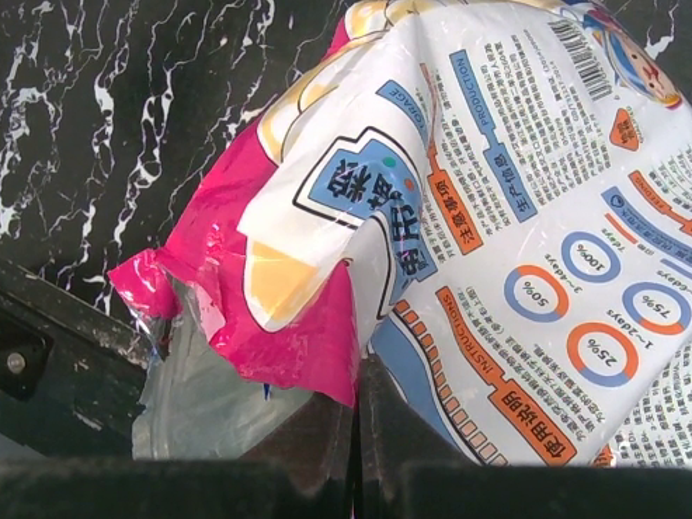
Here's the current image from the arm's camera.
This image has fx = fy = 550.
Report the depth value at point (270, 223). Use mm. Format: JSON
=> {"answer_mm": 158}
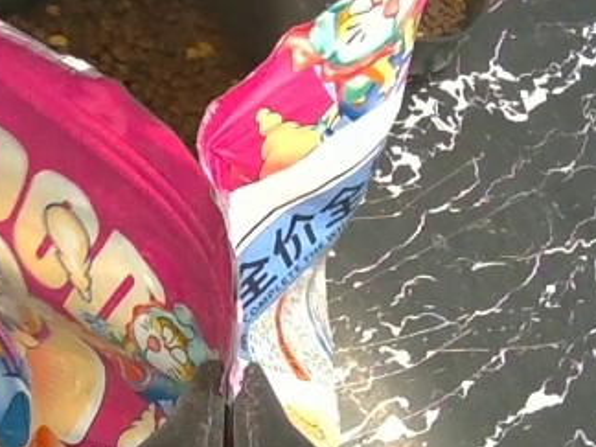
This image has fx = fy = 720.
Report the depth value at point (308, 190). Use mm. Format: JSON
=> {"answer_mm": 174}
